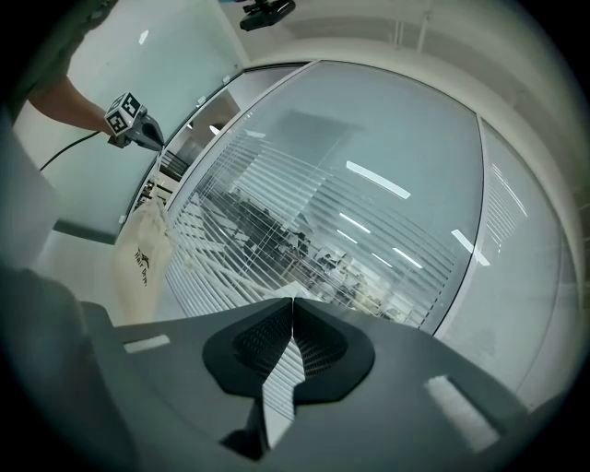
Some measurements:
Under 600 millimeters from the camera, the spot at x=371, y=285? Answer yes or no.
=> Yes
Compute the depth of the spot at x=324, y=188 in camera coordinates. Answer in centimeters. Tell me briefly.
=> From the lens, the spot at x=324, y=188 is about 40.6 centimeters away.
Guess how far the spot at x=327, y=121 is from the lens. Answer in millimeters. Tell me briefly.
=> The camera is separated from the spot at x=327, y=121 by 469 millimeters.
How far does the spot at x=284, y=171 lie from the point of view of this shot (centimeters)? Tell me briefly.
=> From the lens, the spot at x=284, y=171 is about 46.3 centimeters away.
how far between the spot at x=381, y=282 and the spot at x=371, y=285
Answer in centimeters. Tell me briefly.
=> The straight-line distance between the spot at x=381, y=282 and the spot at x=371, y=285 is 2.4 centimeters.
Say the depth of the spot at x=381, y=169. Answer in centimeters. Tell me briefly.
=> From the lens, the spot at x=381, y=169 is about 36.6 centimeters away.
